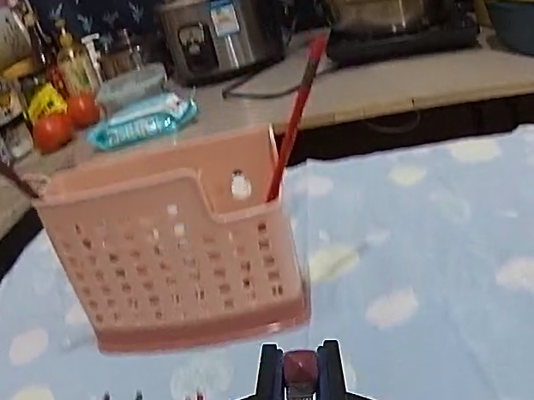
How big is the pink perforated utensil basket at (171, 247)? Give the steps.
Actual size ≈ 16.1 cm
Edge pixels: (149, 148), (194, 345)
Size in the image = √((194 − 149)² + (345 − 148)²) = 202 px
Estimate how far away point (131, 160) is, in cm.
40.7
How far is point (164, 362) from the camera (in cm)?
40.7
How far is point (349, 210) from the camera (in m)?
0.549
